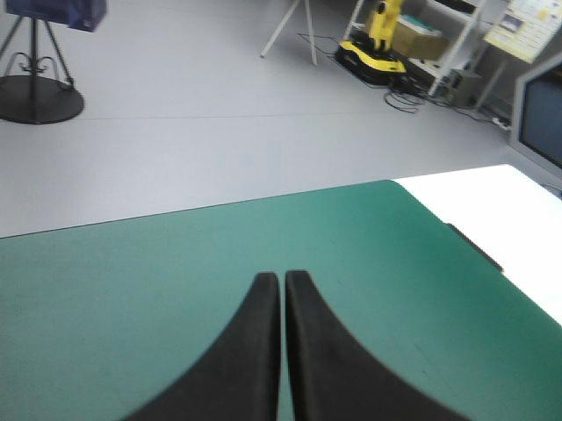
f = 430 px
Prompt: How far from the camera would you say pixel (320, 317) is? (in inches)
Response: 3.6

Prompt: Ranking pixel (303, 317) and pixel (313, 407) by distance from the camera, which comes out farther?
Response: pixel (303, 317)

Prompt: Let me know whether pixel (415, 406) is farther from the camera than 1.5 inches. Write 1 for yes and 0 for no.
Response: 1

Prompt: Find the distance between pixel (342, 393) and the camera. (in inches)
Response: 2.5

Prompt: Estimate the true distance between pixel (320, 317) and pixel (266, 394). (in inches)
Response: 1.0

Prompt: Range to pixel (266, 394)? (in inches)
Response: 2.7

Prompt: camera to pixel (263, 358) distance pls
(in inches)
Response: 3.0

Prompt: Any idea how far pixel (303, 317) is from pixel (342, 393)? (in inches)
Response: 1.1

